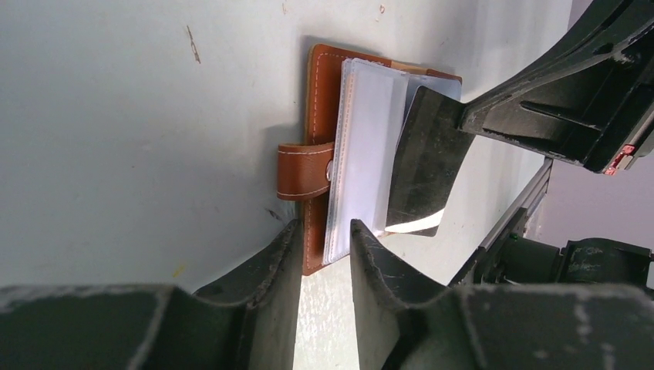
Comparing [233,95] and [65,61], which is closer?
[65,61]

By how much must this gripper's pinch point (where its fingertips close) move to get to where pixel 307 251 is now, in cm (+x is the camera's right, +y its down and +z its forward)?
(-0.8, 1.2, 0.4)

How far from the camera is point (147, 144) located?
98 mm

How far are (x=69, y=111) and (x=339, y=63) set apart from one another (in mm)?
97

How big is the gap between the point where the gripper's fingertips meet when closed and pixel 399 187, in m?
0.062

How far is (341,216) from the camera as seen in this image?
159mm

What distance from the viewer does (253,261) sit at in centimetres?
9.5

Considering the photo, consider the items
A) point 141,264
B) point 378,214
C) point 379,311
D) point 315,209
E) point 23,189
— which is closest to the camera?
point 379,311

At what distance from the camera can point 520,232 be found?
51.0 cm

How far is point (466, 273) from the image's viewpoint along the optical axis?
14.62 inches

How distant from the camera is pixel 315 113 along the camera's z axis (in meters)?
0.137

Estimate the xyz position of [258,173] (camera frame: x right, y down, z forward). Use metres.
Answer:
(-0.027, -0.005, 0.130)

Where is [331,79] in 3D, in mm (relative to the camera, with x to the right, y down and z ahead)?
(1, -45, 139)

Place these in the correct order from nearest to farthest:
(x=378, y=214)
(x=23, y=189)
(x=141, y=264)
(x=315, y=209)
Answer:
(x=23, y=189)
(x=141, y=264)
(x=315, y=209)
(x=378, y=214)

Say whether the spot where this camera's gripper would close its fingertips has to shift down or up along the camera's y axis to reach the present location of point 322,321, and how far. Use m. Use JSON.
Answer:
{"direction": "down", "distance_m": 0.057}

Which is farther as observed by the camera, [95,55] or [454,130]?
[454,130]

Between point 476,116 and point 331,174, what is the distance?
10.3 centimetres

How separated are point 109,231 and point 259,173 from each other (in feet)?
0.177

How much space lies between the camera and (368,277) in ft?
0.274

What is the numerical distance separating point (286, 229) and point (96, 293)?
95mm

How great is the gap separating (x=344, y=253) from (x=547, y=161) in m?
0.652

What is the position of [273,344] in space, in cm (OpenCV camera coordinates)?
(-1.1, 3.2, 6.8)

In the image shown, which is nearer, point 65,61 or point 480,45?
point 65,61

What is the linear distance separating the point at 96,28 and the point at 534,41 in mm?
448

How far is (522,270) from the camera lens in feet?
1.405

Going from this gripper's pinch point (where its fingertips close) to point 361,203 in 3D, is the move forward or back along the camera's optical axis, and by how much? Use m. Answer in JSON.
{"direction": "forward", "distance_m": 0.019}

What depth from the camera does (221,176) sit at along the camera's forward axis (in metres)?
0.119
